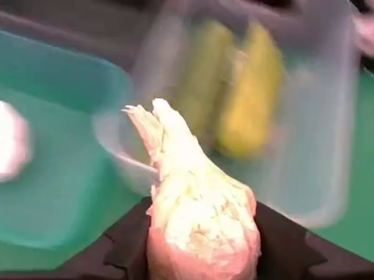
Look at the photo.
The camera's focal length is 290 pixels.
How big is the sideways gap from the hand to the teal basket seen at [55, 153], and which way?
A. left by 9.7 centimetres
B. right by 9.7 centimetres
A
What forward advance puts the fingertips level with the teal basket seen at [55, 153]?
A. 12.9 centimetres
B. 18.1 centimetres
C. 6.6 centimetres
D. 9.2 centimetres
A
